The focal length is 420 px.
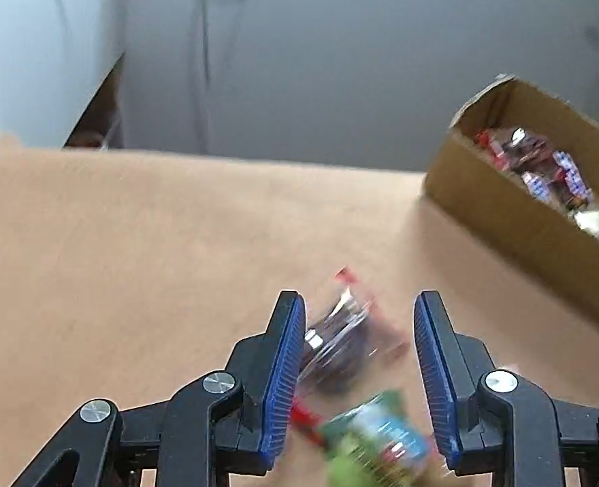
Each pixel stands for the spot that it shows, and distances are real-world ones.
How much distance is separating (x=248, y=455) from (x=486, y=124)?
0.384 m

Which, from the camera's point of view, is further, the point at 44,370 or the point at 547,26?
the point at 547,26

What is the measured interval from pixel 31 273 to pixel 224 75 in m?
0.539

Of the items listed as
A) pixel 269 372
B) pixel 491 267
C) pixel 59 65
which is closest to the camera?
pixel 269 372

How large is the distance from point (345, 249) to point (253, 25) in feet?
1.593

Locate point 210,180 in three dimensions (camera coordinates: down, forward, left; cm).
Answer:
(-4.2, 28.3, 6.2)

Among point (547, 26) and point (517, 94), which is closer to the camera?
point (517, 94)

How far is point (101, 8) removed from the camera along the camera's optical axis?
0.475m

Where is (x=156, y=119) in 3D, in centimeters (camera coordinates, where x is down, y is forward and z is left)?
(-22.2, 72.9, 27.4)

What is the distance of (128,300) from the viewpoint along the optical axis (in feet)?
0.724

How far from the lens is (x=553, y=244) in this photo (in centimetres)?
23.9

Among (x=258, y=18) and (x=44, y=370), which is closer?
(x=44, y=370)

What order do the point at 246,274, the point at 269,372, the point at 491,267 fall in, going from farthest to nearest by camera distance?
1. the point at 491,267
2. the point at 246,274
3. the point at 269,372

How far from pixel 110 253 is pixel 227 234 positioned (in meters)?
0.074

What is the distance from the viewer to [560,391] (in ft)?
0.703

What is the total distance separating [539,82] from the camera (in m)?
0.655

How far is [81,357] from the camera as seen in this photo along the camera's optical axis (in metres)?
0.195

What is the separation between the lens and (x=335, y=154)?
0.794 m

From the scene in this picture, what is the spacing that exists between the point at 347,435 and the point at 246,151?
2.211 ft

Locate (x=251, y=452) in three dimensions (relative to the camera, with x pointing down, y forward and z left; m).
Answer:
(0.037, 0.068, 0.009)

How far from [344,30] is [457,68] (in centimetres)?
21.2

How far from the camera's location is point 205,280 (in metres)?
0.236

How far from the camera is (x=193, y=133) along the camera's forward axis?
75.4 centimetres
